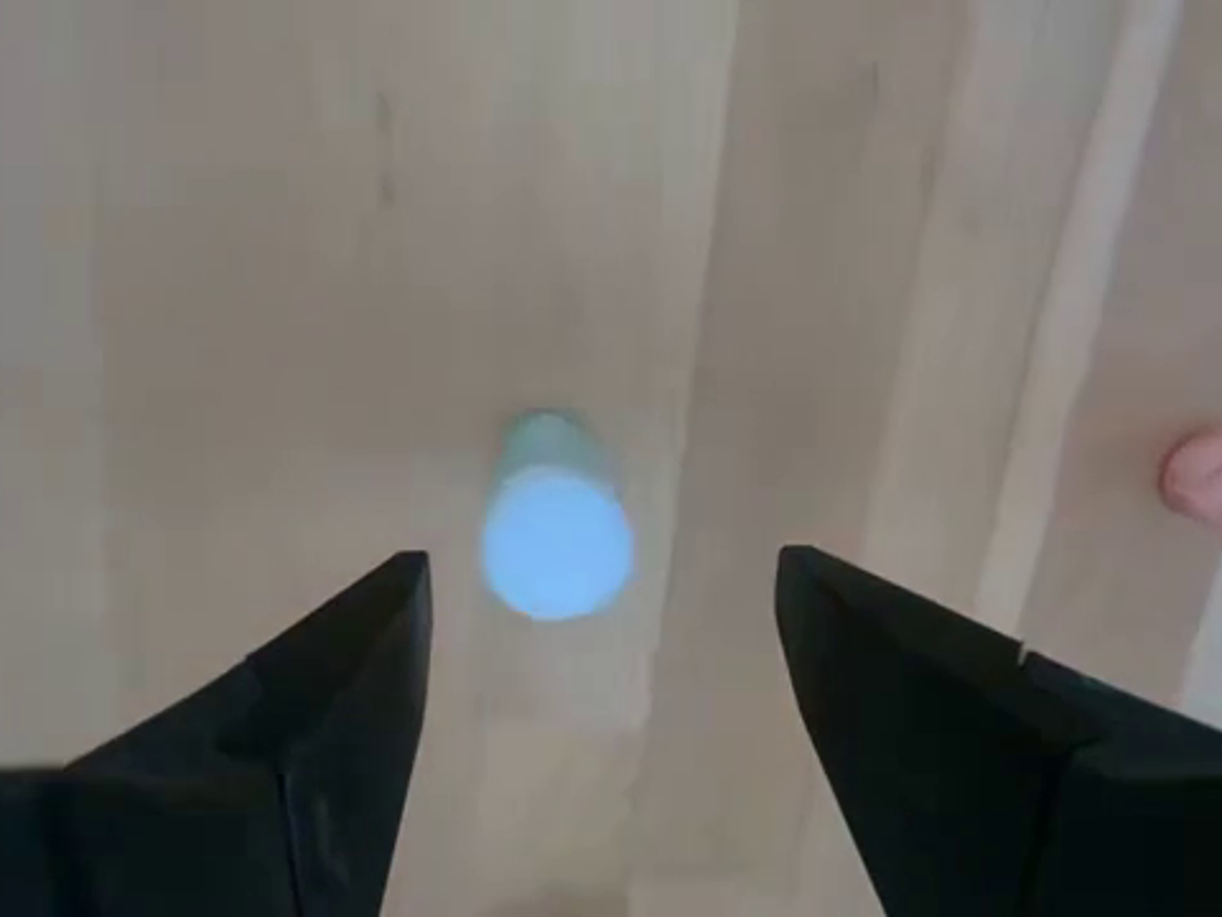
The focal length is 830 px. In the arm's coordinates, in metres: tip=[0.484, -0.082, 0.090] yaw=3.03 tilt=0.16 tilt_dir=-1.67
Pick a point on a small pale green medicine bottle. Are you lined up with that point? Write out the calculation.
Small pale green medicine bottle: pixel (553, 541)
Going straight down, the gripper lands at: (589, 527)
Offset right in the image ≈ -0.007 m
Offset up in the image ≈ -0.003 m
Image right, in the arm's axes = (cos(yaw), sin(yaw)) = (cos(3.03), sin(3.03)) = (-0.994, 0.111)
Image up, in the arm's axes = (-sin(yaw), cos(yaw)) = (-0.111, -0.994)
Move = offset right × image right + offset up × image up = -0.007 × (-0.994, 0.111) + (-0.003) × (-0.111, -0.994) = (0.007, 0.002) m
Goal = tip + move = (0.484, -0.082) + (0.007, 0.002) = (0.491, -0.080) m
Distance to move = √(0.007² + 0.002²) = 0.007 m
Lined up (within 0.02 m)? 0.007 < 0.02, so yes
